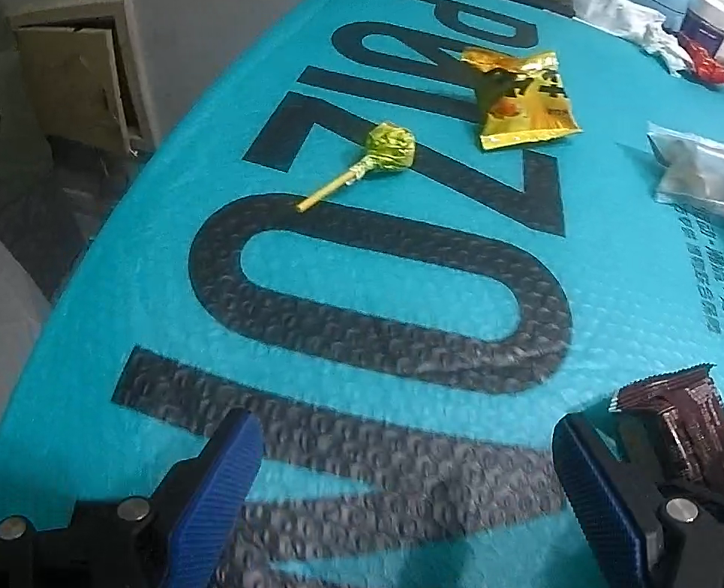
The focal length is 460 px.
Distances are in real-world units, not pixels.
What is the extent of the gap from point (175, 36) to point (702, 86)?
79.7cm

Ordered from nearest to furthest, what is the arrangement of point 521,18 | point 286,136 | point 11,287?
point 286,136 → point 521,18 → point 11,287

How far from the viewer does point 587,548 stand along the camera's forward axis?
137mm

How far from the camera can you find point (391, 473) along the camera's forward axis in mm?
152

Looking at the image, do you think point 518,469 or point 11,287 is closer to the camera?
point 518,469

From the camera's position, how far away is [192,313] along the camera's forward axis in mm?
175

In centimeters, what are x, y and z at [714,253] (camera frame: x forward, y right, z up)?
(23.1, 22.4, 2.6)

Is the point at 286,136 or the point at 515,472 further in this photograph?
the point at 286,136

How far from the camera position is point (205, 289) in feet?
0.60

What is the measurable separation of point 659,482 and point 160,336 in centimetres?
20.1

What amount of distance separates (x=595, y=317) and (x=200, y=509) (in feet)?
0.61

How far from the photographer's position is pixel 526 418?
16.7 centimetres

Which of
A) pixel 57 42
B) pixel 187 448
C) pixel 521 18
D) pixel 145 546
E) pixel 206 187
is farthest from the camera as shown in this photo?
pixel 57 42

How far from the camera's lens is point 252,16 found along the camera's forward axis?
0.61m

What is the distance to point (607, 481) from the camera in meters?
0.08

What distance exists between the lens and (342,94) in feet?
0.90

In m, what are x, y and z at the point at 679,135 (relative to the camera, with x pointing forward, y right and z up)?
(0.247, 0.215, 0.110)

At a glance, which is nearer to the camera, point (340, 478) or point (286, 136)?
point (340, 478)

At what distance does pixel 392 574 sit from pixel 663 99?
1.460 feet

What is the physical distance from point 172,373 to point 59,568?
4.07 inches

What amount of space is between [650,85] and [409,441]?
41.8 centimetres

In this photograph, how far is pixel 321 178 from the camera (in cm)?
22.8

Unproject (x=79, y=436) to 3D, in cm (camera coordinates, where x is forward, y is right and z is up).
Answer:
(14.2, -10.5, -5.2)
